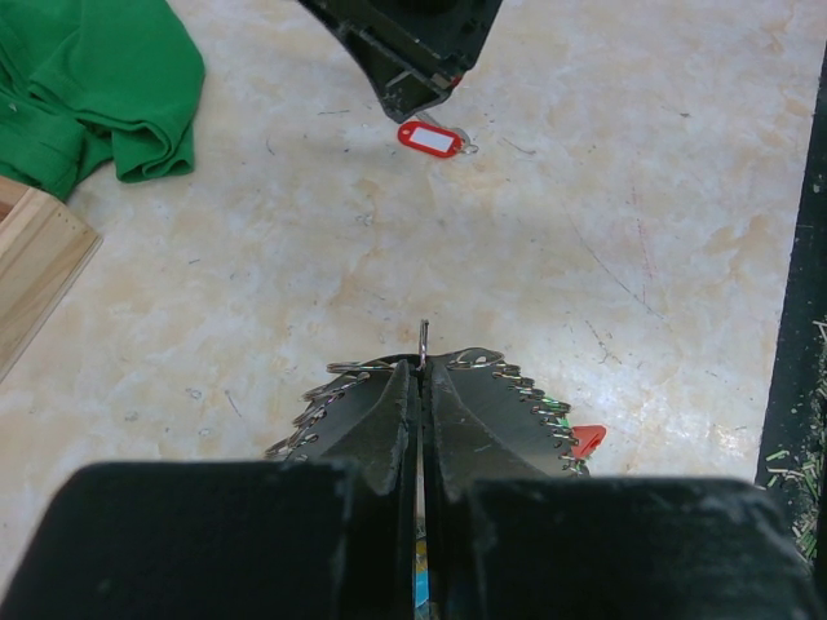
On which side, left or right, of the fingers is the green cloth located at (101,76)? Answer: Confirmed: left.
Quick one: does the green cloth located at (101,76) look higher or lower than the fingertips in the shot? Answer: In the shot, the green cloth located at (101,76) appears higher than the fingertips.
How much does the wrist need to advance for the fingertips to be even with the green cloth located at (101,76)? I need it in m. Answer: 0.292 meters from the fingertips.
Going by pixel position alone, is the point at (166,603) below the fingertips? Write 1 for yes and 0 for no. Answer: 1.
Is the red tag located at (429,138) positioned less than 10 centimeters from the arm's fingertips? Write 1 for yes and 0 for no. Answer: 0
